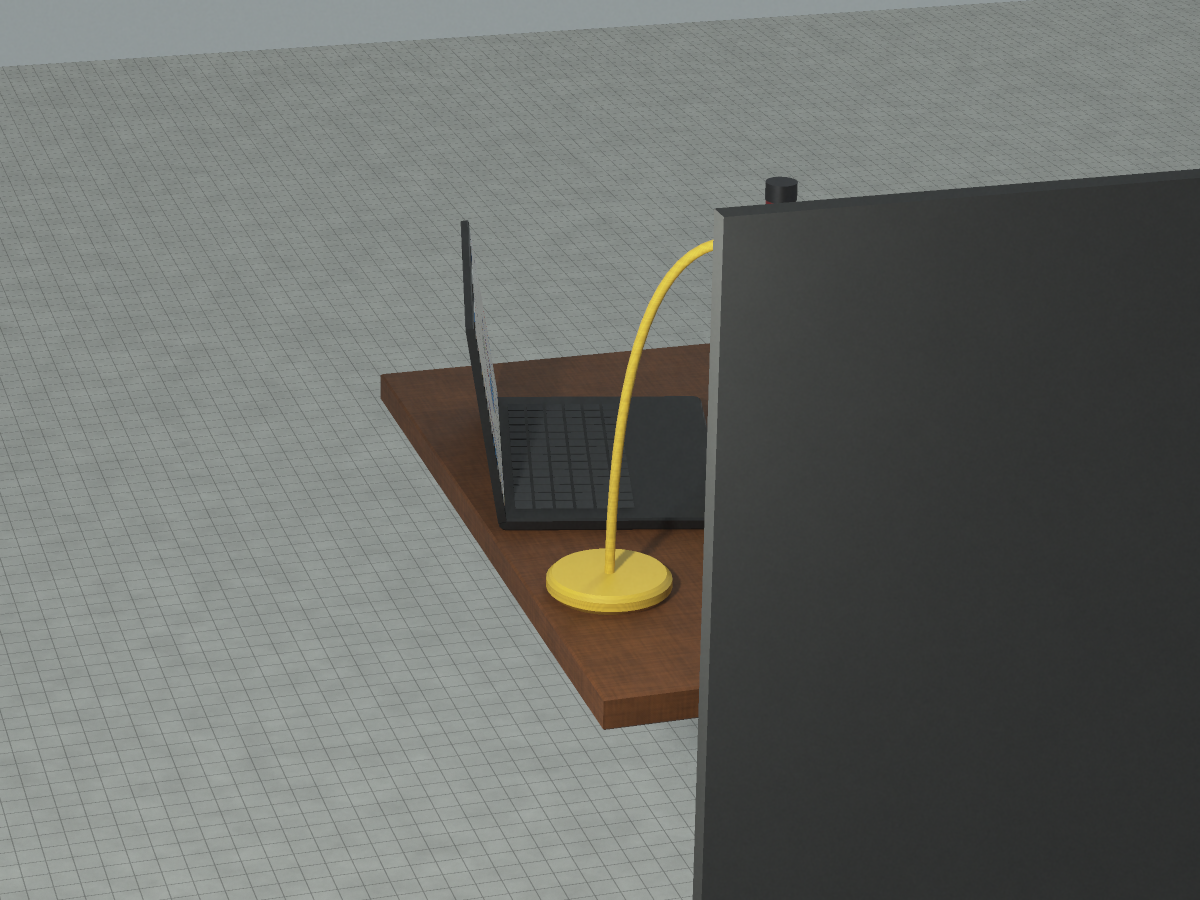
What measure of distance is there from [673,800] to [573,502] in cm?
113.1

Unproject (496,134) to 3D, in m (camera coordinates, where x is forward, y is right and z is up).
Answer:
(6.740, -0.217, 0.660)

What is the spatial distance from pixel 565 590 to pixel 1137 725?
0.564 metres

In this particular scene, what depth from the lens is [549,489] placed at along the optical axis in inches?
119.51

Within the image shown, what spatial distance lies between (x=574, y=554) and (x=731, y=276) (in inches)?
27.30

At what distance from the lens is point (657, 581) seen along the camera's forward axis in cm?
283.5

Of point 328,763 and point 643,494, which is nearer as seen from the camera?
point 643,494

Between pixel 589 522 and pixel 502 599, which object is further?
pixel 502 599

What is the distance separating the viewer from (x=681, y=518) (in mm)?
2981

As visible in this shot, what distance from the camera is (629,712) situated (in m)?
2.674

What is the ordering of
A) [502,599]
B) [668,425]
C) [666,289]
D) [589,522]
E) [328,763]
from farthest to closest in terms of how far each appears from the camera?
[502,599] → [328,763] → [668,425] → [589,522] → [666,289]

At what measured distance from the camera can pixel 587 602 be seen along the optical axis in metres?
2.806

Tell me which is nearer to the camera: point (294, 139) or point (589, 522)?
point (589, 522)

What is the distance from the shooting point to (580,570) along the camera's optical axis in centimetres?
285.4

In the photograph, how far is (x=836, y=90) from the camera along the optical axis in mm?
7092

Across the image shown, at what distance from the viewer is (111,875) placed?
3.868 m

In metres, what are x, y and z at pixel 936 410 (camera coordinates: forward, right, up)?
(2.326, 0.243, 0.029)

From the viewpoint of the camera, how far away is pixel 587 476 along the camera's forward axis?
10.066ft

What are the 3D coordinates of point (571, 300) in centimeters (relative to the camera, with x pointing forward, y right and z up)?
(579.3, -5.1, 26.9)

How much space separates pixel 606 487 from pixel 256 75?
424.5 cm

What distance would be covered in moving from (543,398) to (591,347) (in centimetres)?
231.9

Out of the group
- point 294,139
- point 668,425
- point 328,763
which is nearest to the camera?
point 668,425

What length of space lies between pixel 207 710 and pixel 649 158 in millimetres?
2587
